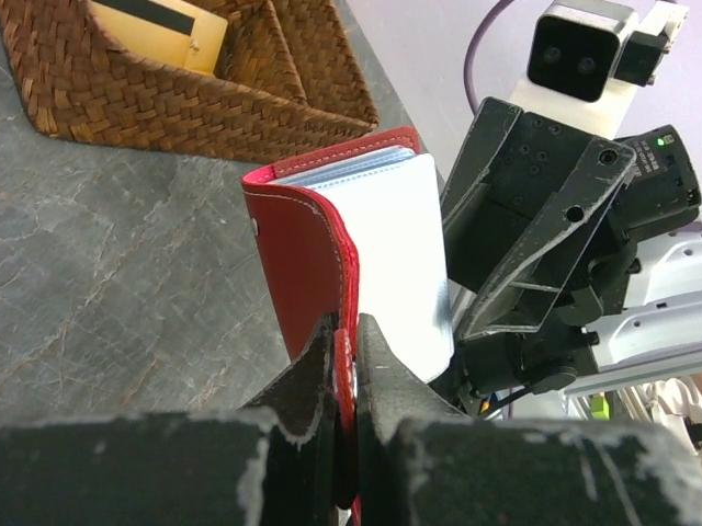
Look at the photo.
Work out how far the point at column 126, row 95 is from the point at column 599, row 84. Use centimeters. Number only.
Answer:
24.8
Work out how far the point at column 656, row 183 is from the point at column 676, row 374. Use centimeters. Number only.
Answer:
53.9
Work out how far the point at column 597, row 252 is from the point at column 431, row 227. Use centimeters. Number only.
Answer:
22.8
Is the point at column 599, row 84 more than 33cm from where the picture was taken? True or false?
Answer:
false
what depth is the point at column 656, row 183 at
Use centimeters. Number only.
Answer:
30.6
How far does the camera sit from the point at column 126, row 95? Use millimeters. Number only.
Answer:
251
